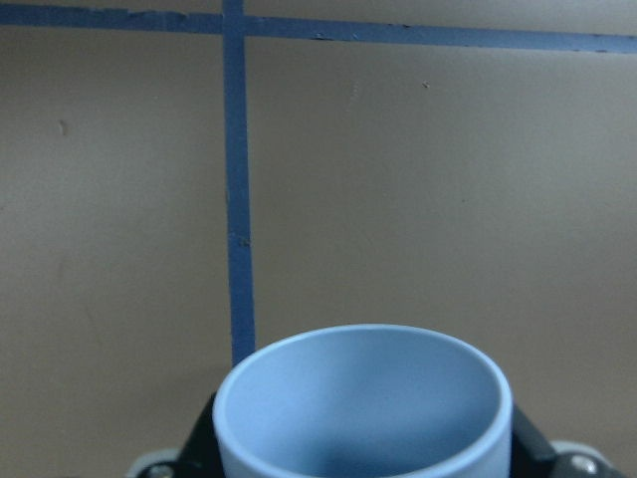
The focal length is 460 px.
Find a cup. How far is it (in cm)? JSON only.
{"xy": [368, 400], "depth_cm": 16.1}
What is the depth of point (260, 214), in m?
0.203
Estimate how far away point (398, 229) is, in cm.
21.4
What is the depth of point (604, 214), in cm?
23.4
